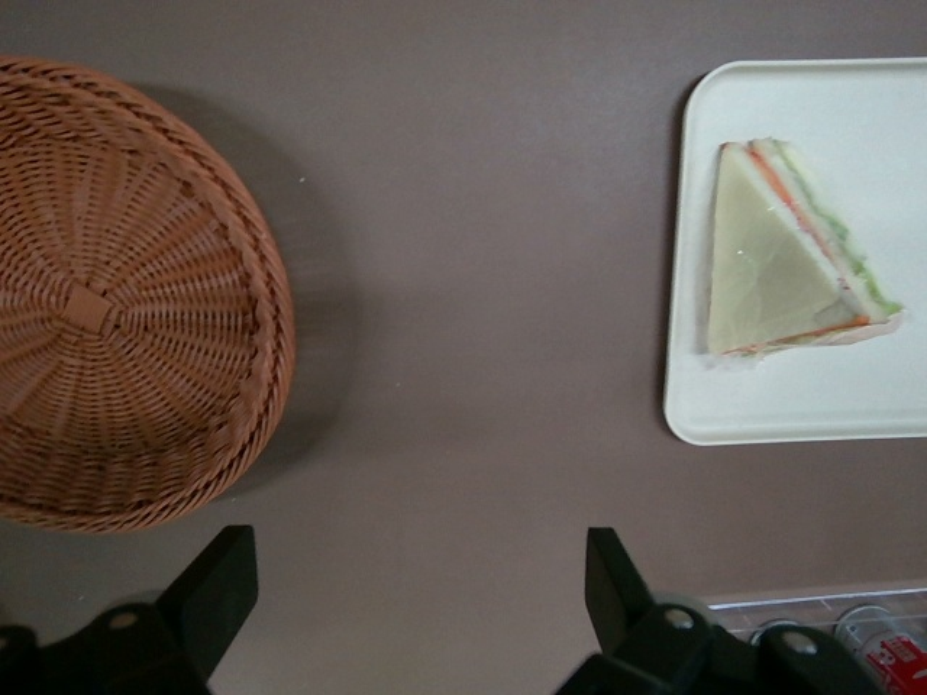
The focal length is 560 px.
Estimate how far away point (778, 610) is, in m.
0.475
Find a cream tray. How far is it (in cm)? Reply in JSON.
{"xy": [788, 397], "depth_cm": 42.5}
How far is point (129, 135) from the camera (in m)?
0.332
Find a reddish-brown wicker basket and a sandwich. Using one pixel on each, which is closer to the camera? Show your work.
Reddish-brown wicker basket: pixel (107, 306), depth ≈ 37.4 cm
Sandwich: pixel (788, 252), depth ≈ 32.6 cm
Depths: 32.6 < 37.4
Answer: sandwich
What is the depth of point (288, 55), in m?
0.354
